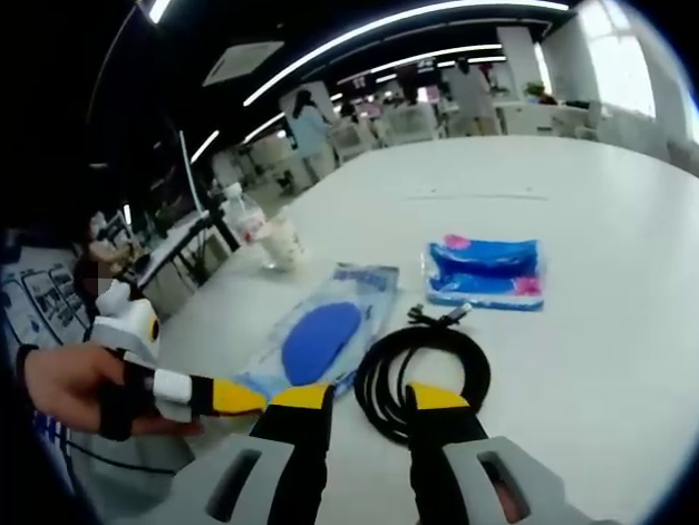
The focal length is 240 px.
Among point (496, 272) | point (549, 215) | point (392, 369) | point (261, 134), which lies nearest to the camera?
point (392, 369)

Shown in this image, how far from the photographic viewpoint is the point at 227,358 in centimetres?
29.0

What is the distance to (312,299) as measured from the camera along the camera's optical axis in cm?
30.9

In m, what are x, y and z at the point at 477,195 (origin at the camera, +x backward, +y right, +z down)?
(-0.384, 0.238, -0.129)

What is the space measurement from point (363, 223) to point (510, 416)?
15.57 inches

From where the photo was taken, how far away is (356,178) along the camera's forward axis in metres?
0.743

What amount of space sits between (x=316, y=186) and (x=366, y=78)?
2920 millimetres

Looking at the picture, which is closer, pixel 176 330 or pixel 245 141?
pixel 176 330

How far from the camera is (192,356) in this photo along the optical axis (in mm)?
330

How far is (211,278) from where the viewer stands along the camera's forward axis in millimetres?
569

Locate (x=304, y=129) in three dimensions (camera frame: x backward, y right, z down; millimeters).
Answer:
(-3065, -680, -1966)

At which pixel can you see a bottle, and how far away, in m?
(243, 219), 0.391 m

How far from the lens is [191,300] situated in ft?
1.703

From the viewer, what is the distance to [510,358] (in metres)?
0.155

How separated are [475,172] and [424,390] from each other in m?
0.534

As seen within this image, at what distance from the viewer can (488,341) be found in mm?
178

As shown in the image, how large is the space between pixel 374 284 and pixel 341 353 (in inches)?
3.59

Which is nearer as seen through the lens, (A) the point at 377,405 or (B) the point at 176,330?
(A) the point at 377,405
